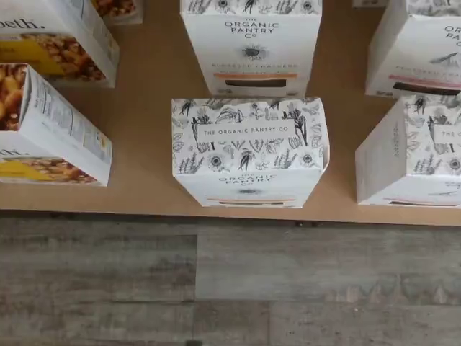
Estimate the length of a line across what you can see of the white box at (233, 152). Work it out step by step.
Actual size ≈ 12.2 cm
Endpoints: (173, 153), (328, 152)
Size in pixels = sqrt((328 - 173)^2 + (153 - 152)^2) = 155 px
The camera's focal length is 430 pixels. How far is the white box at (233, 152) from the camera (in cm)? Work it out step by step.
Depth = focal length * actual size / size in pixels = 430 * 12.2 / 155 = 33.8 cm
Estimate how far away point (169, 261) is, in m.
0.581
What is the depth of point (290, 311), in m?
0.557
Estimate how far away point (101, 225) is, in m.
0.597
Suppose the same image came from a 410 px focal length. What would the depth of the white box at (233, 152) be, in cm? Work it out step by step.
Depth = focal length * actual size / size in pixels = 410 * 12.2 / 155 = 32.3 cm
